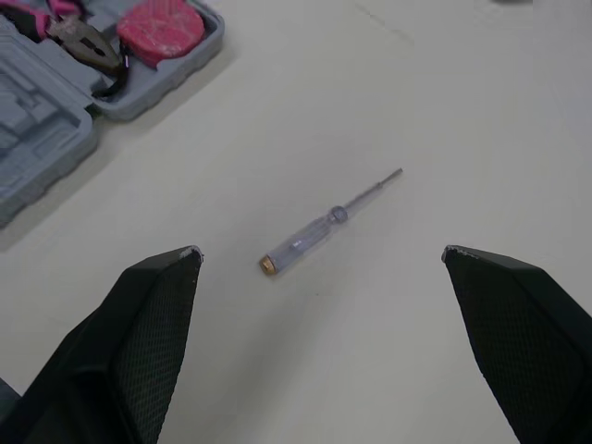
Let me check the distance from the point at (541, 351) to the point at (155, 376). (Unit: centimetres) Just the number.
7.1
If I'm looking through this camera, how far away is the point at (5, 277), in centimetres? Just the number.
20.9
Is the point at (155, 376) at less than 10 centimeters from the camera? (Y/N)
Y.
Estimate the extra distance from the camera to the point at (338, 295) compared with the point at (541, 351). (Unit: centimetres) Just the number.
17.0
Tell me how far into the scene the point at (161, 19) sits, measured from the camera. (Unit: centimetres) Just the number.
26.6
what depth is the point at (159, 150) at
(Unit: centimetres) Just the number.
25.0
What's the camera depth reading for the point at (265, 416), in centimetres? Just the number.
20.1
